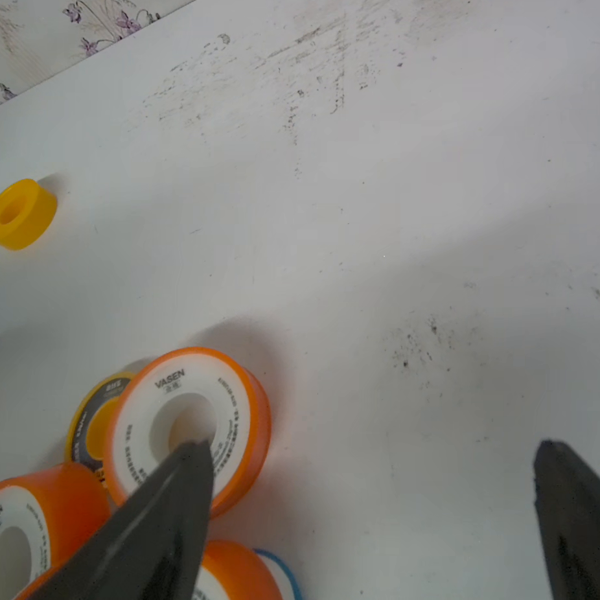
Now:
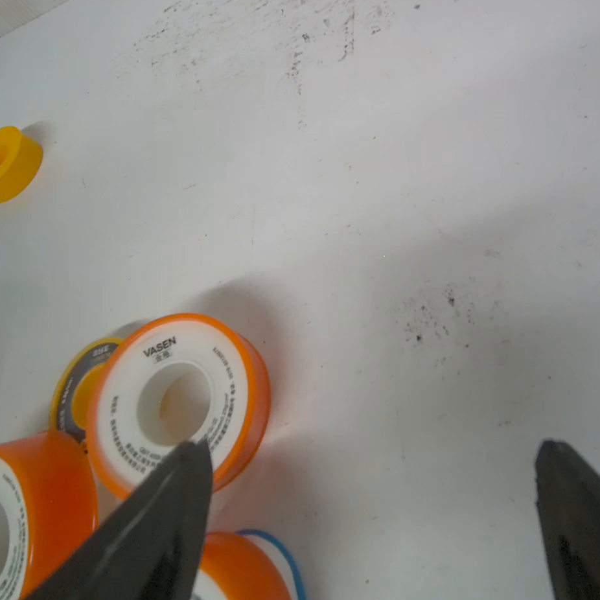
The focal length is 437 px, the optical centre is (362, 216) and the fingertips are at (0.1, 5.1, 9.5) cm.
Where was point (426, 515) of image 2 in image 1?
[414, 527]
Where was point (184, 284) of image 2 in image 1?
[190, 321]
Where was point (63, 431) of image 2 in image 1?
[78, 462]
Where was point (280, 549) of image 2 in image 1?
[280, 565]
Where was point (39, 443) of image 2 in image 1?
[55, 475]
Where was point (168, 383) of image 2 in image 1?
[177, 412]
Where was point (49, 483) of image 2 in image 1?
[68, 509]
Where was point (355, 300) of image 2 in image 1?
[347, 331]
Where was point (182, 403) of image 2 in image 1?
[189, 431]
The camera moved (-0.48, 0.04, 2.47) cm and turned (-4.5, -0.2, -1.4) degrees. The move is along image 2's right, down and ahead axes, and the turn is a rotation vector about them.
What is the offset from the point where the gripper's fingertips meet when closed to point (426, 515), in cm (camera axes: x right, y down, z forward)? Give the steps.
Match in image 1: (414, 527)
Lens distortion: small
With the camera's turn undone = (414, 527) rotated by (4.5, 0.2, 1.4) degrees = (406, 479)
Parallax in y = 479 − 515 = -36 px
Pixels from centre = 479 − 216 = 263 px
Depth = (focal length × move down − pixels from centre × move ahead) / parallax = (437 × 0.04 − 263 × 2.47) / (-36) = (17.48 − 649.61) / (-36) = -632.13 / (-36) = 17.6 cm
Right of the camera ≈ 2.6 cm
Down from the camera ≈ 11.3 cm
From the fingertips = (right, down, depth) − fingertips = (2.6, 11.3, 17.6) − (0.1, 5.1, 9.5) = (2.5, 6.2, 8.1) cm
Is that point where the fingertips would close? no
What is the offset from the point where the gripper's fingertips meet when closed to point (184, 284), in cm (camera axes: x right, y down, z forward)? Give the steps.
Match in image 1: (190, 321)
Lens distortion: small
With the camera's turn undone = (190, 321) rotated by (4.5, 0.2, 1.4) degrees = (192, 281)
Parallax in x = 192 − 184 = 8 px, too small to triangulate
Depth ≈ 25.0 cm
Right of the camera ≈ -10.2 cm
Down from the camera ≈ 3.6 cm
From the fingertips = (right, down, depth) − fingertips = (-10.2, 3.6, 25.0) − (0.1, 5.1, 9.5) = (-10.3, -1.5, 15.5) cm
Is that point where the fingertips would close? no
